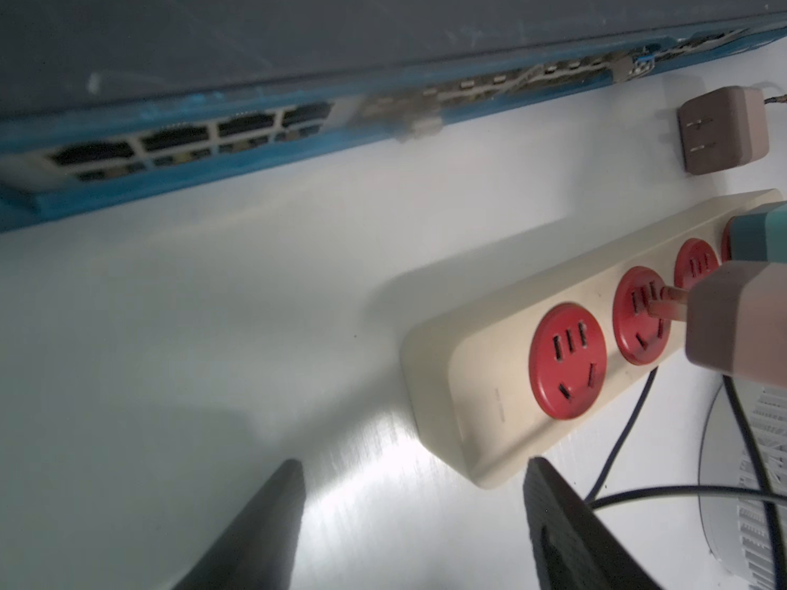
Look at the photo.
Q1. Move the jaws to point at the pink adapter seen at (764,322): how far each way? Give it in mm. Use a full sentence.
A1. Lining up the fingers on the pink adapter seen at (764,322) means moving them 98 millimeters to the right and 31 millimeters up.

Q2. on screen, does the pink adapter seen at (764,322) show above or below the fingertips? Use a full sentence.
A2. In the image, the pink adapter seen at (764,322) is above the fingertips.

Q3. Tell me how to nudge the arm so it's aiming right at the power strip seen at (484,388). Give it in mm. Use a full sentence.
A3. To line the gripper up with the power strip seen at (484,388), it should move 21 millimeters to the right and 11 millimeters up.

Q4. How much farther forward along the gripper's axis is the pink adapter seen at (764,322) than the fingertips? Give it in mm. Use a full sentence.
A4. In the pointing direction, the distance still to close between the jaws and the pink adapter seen at (764,322) is 20 millimeters.

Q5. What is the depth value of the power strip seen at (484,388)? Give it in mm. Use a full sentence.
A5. The distance from the camera to the power strip seen at (484,388) is 106 millimeters.

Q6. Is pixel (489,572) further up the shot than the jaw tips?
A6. No.

